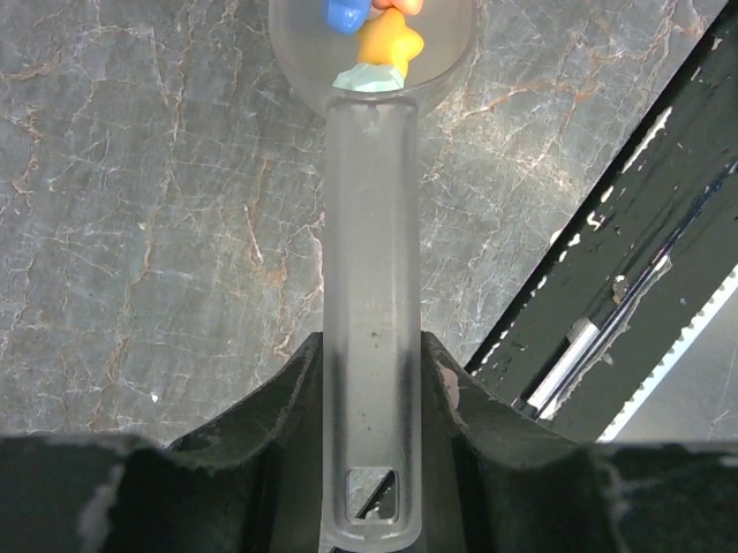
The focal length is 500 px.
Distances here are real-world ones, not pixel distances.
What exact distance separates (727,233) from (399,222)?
0.301 metres

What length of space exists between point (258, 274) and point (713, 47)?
11.70 inches

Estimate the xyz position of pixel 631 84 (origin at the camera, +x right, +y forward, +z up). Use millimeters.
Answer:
(153, 287, 112)

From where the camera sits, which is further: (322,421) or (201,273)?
(201,273)

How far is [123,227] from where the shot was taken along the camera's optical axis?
0.272 meters

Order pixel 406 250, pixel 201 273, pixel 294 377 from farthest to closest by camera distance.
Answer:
pixel 201 273
pixel 406 250
pixel 294 377

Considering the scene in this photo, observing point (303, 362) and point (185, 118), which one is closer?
point (303, 362)

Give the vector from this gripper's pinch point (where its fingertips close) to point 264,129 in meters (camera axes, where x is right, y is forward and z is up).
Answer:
(-0.057, 0.118, 0.097)

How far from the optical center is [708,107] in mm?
296

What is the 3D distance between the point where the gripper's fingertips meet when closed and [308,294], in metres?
0.154

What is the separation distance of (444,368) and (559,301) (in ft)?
0.784

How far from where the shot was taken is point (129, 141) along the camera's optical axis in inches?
10.21

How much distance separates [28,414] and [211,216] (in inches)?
6.43

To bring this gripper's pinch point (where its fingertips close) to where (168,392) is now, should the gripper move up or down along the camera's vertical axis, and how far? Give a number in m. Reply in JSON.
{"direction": "down", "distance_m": 0.051}

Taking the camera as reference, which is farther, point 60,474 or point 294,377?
point 294,377

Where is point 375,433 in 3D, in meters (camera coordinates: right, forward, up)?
(0.002, 0.120, -0.038)

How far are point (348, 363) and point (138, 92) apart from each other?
8.12 inches

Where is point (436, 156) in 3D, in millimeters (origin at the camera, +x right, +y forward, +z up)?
(38, 283, 68)

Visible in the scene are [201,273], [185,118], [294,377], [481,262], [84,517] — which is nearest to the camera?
[84,517]

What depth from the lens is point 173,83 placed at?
0.254 meters

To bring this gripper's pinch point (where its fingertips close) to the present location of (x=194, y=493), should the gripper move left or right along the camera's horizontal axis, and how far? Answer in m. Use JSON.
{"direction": "left", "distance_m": 0.017}

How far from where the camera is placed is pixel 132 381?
0.981ft

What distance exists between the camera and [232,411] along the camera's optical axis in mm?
89

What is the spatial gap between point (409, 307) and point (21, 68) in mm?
240

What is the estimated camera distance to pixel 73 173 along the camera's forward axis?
0.260 m

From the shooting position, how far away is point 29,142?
0.253m

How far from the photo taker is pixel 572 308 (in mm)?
325
